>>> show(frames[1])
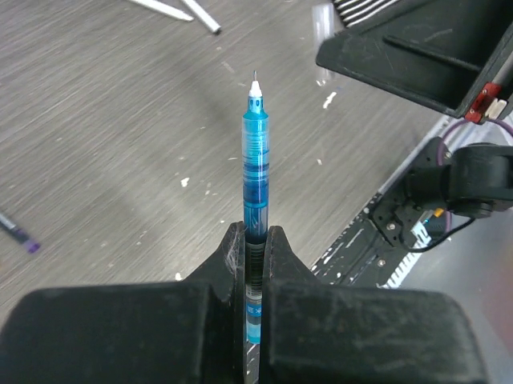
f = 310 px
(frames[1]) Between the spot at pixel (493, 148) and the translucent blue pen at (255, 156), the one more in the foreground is the translucent blue pen at (255, 156).
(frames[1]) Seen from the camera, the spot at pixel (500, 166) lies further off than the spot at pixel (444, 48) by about 7.9in.
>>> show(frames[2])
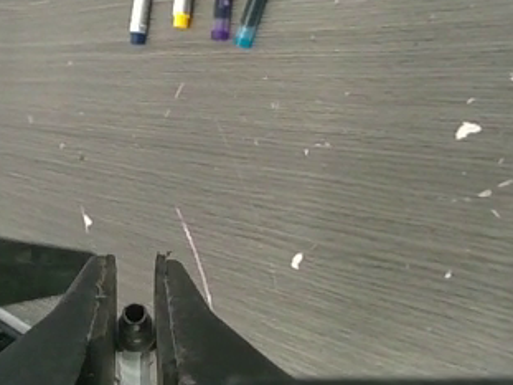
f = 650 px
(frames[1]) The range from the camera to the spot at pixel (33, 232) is 11.7in.
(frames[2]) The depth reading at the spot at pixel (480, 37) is 11.6in.
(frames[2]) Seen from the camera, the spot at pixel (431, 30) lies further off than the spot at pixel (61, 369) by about 9.0in.
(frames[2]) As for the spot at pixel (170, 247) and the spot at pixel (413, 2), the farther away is the spot at pixel (170, 247).
